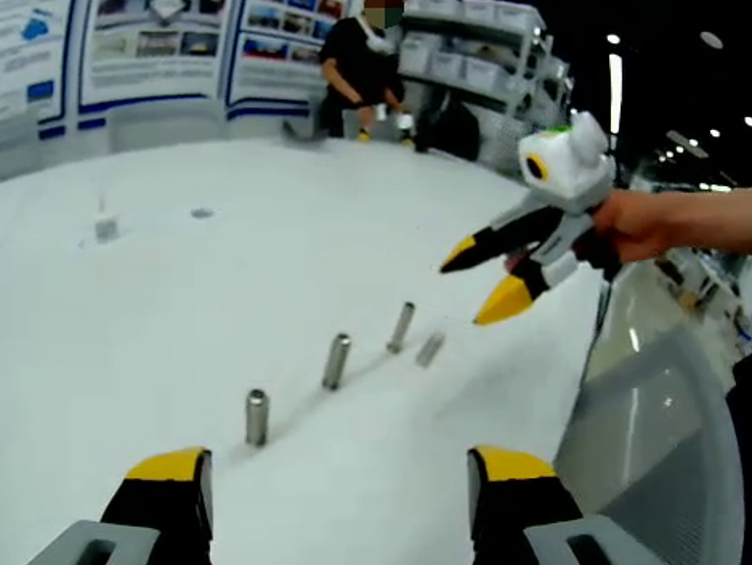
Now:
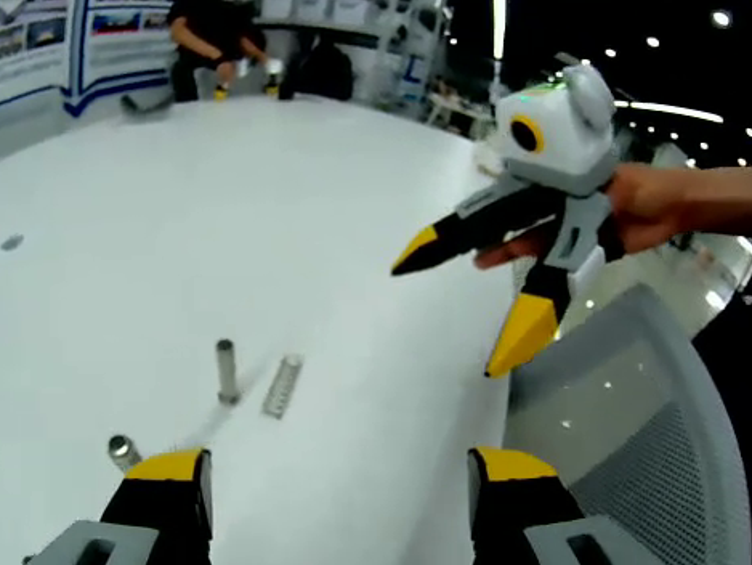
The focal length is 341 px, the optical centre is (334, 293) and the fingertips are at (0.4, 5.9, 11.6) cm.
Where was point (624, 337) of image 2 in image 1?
[662, 364]
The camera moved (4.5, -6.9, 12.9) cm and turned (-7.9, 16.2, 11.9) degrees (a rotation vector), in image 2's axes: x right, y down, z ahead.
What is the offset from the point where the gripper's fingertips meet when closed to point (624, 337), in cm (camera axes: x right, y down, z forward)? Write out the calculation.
In image 1: (662, 364)
Lens distortion: too large to triangulate
Depth ≈ 20.8 cm
Right of the camera ≈ 24.5 cm
Down from the camera ≈ 3.7 cm
From the fingertips = (right, down, depth) - fingertips = (24.5, 3.7, 20.8) - (0.4, 5.9, 11.6) = (24.1, -2.2, 9.2) cm
Would the fingertips close on that exact spot? no
